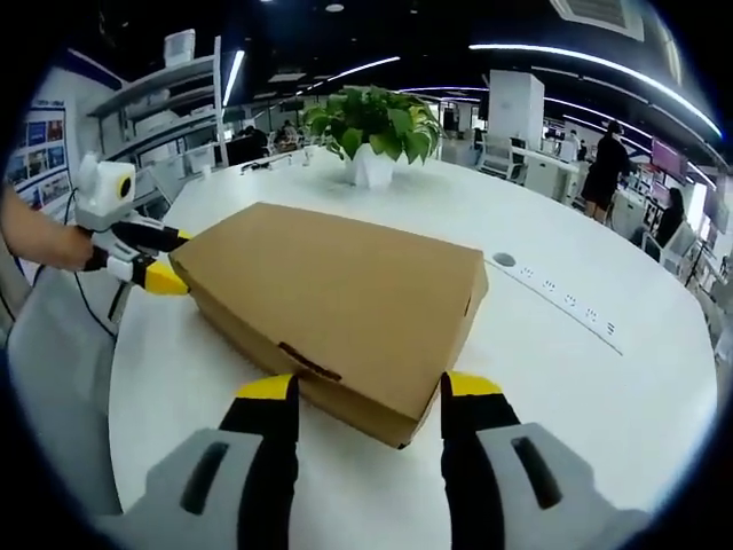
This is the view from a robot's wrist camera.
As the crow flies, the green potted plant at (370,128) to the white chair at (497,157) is 290.6 centimeters.
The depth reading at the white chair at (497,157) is 258.5 centimeters.
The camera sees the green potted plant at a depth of 52.3 centimeters.
